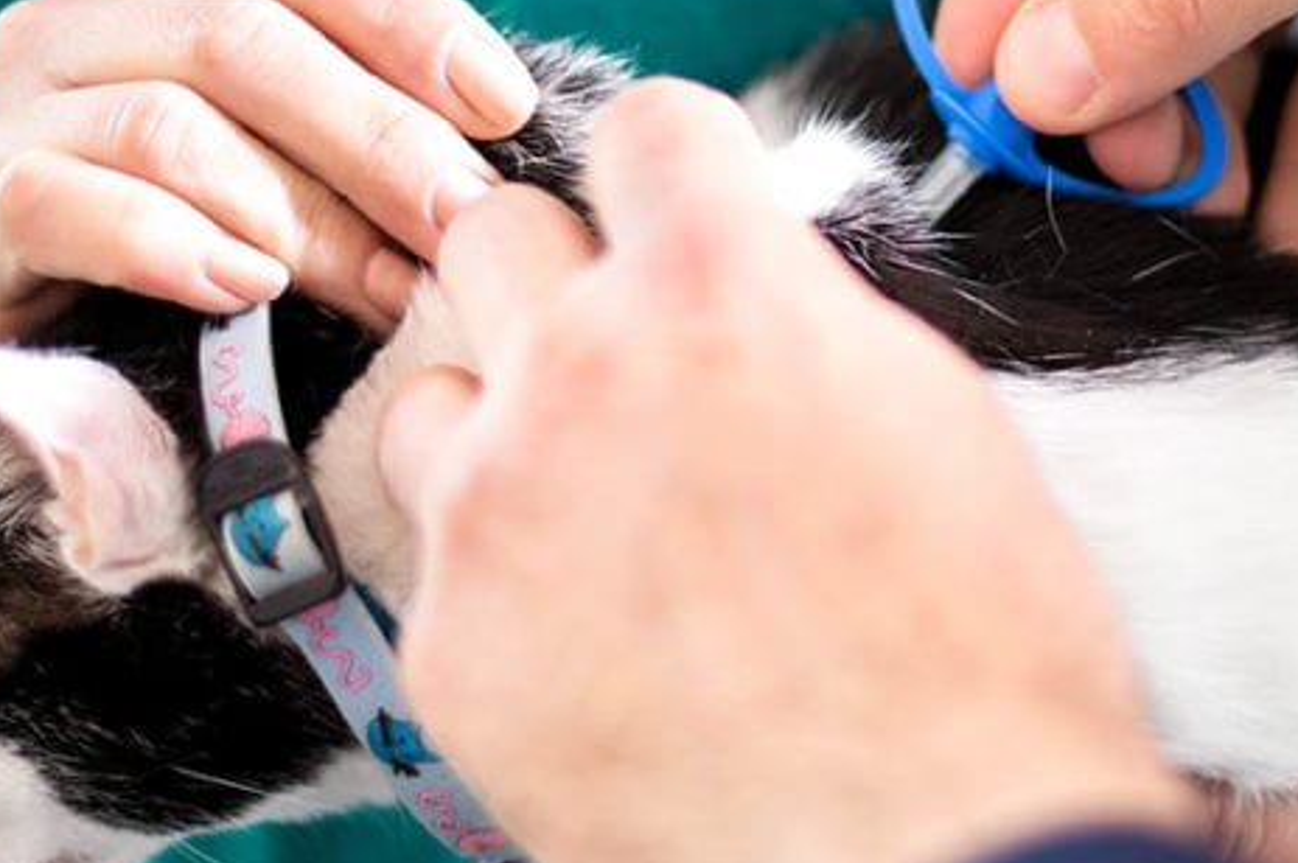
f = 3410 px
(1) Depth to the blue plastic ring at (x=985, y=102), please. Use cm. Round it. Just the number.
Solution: 57
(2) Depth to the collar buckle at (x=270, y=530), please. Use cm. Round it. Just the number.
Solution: 53
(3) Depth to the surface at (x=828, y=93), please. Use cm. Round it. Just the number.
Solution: 59
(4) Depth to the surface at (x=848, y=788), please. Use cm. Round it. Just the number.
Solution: 41
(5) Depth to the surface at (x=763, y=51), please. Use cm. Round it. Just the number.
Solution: 60
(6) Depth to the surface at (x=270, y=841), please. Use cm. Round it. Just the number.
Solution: 60
